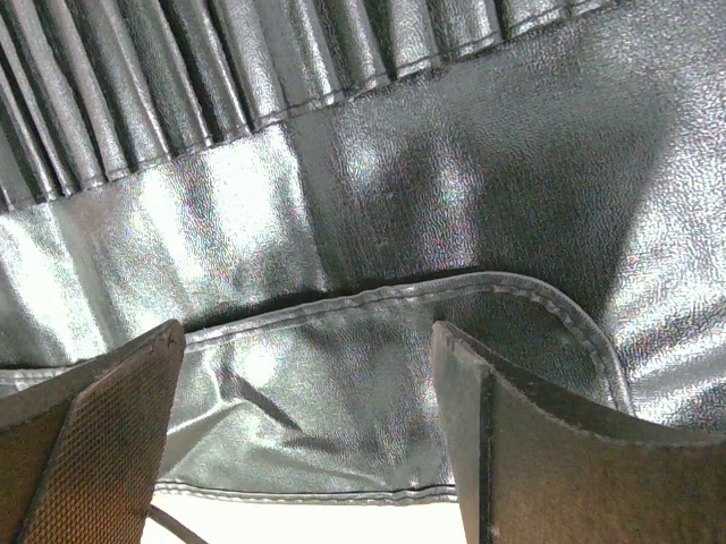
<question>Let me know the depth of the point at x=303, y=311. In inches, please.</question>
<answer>It's about 6.4 in away.</answer>
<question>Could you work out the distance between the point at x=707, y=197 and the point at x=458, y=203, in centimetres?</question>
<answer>Just about 5.8 cm.</answer>
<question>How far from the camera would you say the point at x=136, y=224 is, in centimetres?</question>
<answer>About 16.9 cm from the camera.</answer>
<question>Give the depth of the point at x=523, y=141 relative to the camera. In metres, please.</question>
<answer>Estimated at 0.129 m.</answer>
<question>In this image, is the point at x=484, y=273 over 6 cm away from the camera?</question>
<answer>yep</answer>
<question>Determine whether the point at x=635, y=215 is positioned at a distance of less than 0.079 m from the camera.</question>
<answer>nope</answer>
